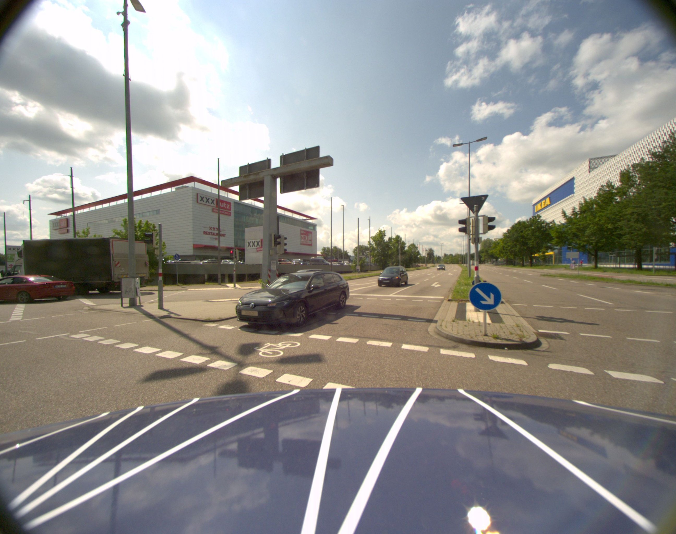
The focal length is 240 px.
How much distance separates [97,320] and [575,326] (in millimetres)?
16093

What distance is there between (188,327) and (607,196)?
5968 centimetres

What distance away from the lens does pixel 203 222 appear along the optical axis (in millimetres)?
76992

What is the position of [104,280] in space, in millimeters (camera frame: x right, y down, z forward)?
(-14935, 720, 15123)

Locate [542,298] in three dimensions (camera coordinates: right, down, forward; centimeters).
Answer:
(1141, 161, 1330)

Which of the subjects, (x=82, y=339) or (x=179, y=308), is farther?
(x=179, y=308)

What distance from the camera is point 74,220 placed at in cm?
2319

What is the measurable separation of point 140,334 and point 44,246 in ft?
54.0

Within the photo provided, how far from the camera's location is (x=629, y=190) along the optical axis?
105ft

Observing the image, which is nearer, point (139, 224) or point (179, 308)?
point (179, 308)

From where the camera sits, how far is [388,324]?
808 cm

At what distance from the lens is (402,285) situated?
18.3m

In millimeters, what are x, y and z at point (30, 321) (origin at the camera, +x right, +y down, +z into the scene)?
(-11040, 1854, 8477)

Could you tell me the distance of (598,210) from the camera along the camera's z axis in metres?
39.4

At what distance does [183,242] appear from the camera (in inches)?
3007

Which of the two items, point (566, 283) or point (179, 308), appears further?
point (566, 283)

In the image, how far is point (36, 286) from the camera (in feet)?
39.7

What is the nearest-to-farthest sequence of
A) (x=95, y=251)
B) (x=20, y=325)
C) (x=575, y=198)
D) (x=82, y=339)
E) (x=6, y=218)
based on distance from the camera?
1. (x=82, y=339)
2. (x=20, y=325)
3. (x=95, y=251)
4. (x=6, y=218)
5. (x=575, y=198)

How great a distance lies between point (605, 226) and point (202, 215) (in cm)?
9681

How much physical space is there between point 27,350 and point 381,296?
13955mm

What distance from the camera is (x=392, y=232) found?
63234 mm

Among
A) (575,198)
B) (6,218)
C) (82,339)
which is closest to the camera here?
(82,339)

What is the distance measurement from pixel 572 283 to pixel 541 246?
2155 inches
